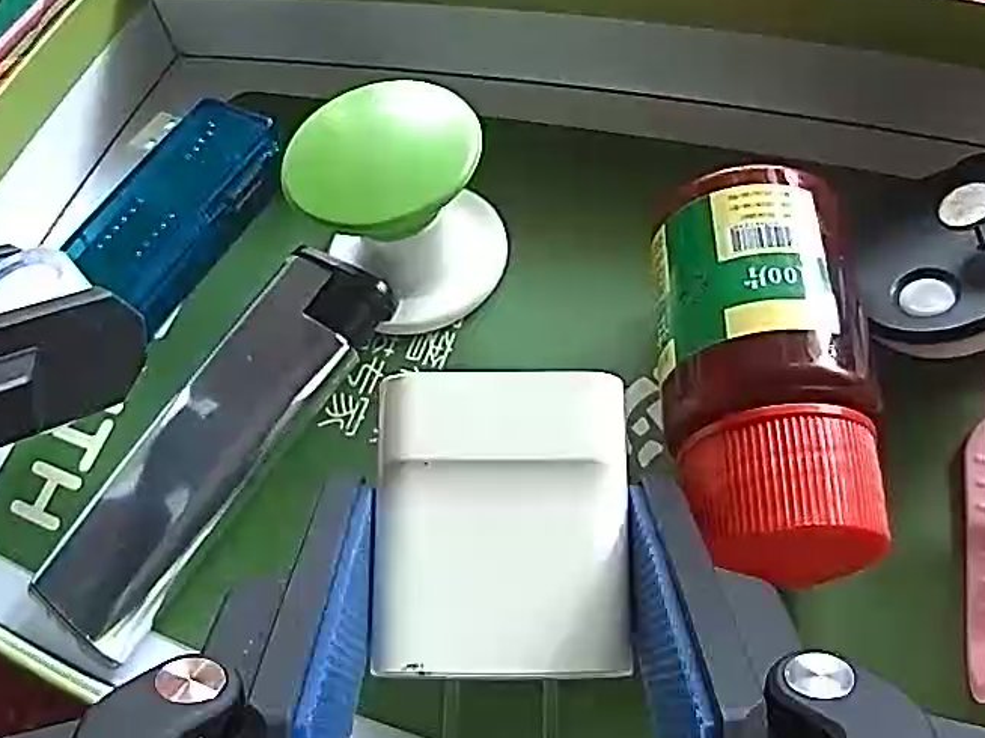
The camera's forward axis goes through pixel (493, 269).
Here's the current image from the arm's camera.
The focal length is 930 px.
Roughly where is the red-capped bottle relative to the camera, in m? Use x right, y up, z backward for the axes and give x, y, z.
(0.035, -0.008, -0.118)
